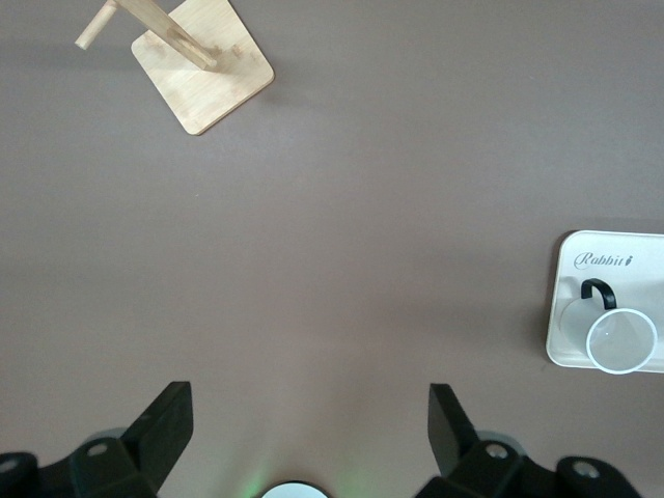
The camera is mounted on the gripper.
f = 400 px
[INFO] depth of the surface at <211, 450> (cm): 70.3
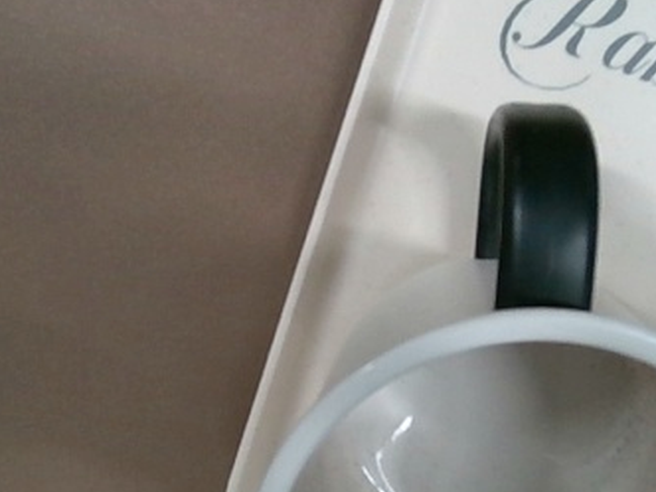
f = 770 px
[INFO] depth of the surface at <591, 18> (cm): 18.6
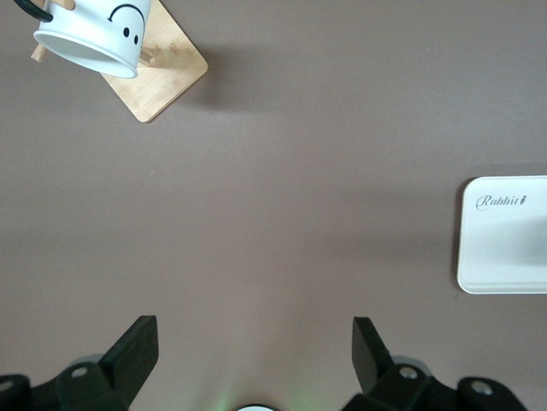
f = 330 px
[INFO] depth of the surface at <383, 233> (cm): 61.9
